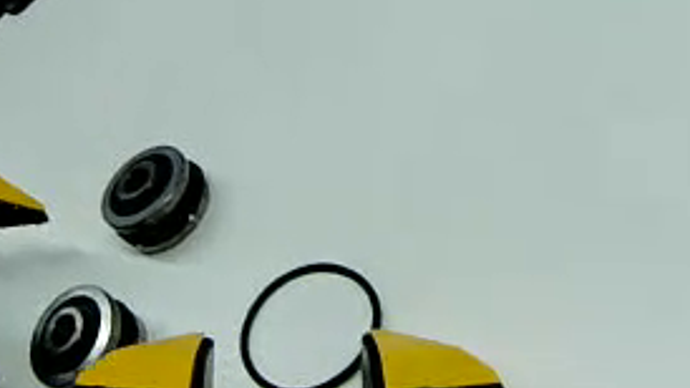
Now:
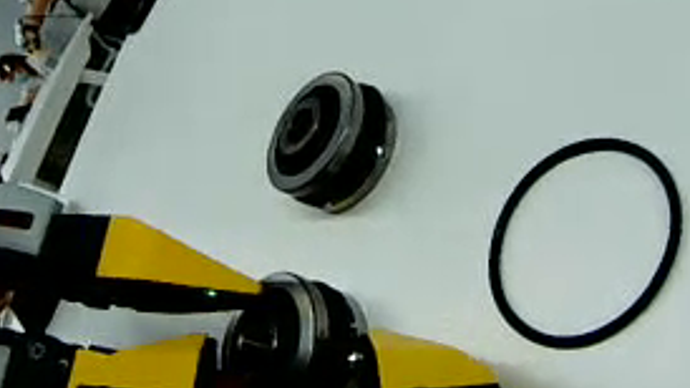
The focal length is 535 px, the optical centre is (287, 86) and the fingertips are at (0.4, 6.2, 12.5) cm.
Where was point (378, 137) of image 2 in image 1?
[193, 207]
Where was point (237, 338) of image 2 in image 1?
[51, 326]
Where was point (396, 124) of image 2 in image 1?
[209, 201]
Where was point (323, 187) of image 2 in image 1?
[140, 232]
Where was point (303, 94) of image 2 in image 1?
[144, 155]
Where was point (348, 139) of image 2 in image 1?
[170, 203]
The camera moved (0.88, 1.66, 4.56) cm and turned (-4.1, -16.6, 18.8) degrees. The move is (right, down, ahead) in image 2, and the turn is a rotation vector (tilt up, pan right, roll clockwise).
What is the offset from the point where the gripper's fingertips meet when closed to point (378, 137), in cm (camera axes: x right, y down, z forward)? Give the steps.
Same point in image 1: (193, 207)
Lens distortion: too large to triangulate
Depth: about 15.6 cm
Right of the camera = (x - centre x) * depth / focal length = (378 - 287) * 15.6 / 535 = 2.7 cm
Down from the camera = (y - centre y) * depth / focal length = (137 - 86) * 15.6 / 535 = 1.5 cm
From the fingertips = (right, down, depth) - fingertips = (2.7, 1.5, 15.6) - (0.4, 6.2, 12.5) = (2.3, -4.7, 3.1) cm
Between the fingers? no
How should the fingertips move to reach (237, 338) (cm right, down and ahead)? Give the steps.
Same point in image 1: (51, 326)
Lens distortion: too large to triangulate
Depth: about 13.5 cm
Right of the camera: about -1.4 cm
Down from the camera: about 6.9 cm
From the fingertips = (right, down, depth) - fingertips = (-1.4, 6.9, 13.5) - (0.4, 6.2, 12.5) = (-1.8, 0.7, 1.0) cm
Between the fingers? maybe
